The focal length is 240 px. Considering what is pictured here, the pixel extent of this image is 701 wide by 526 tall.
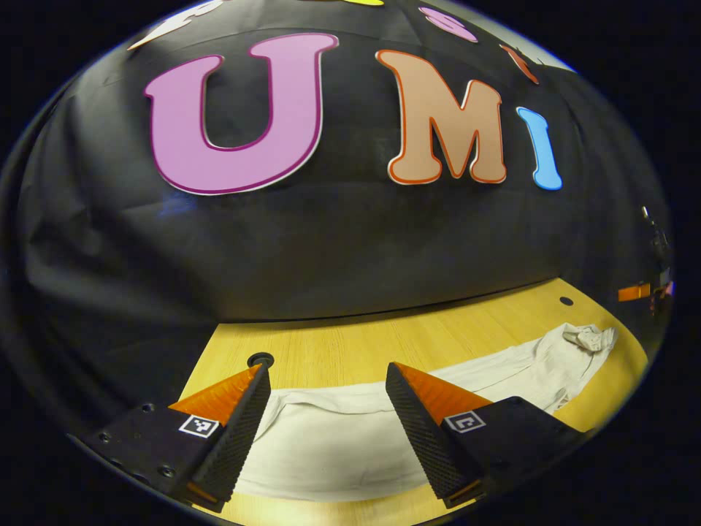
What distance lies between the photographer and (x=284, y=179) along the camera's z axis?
31.0 cm

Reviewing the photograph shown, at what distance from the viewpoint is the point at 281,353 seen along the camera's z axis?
38.5cm

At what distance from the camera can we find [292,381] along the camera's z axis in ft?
1.044

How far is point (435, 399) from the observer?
0.300 feet

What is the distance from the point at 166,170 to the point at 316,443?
0.495 m

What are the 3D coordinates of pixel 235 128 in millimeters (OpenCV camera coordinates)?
(-162, -228, 259)

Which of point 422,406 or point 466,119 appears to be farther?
point 466,119

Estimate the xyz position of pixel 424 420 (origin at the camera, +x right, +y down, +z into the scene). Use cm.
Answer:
(3.5, 7.7, 7.6)

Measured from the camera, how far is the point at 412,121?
299 mm

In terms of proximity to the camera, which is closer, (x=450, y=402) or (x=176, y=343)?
(x=450, y=402)

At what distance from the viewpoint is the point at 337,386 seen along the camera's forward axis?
310 millimetres

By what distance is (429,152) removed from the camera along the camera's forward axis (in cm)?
32.8

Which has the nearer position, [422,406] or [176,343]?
[422,406]

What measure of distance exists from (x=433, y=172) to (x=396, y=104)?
14.3 cm

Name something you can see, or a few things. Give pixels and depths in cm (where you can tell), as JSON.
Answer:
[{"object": "wooden table", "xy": [370, 343], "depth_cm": 41.5}, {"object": "tabletop", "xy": [261, 359]}, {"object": "black cloth wall", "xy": [334, 248], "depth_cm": 38.5}]

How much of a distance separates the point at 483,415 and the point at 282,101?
41.1cm

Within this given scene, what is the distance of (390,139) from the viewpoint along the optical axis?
0.310 metres

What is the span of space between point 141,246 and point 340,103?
0.437 metres
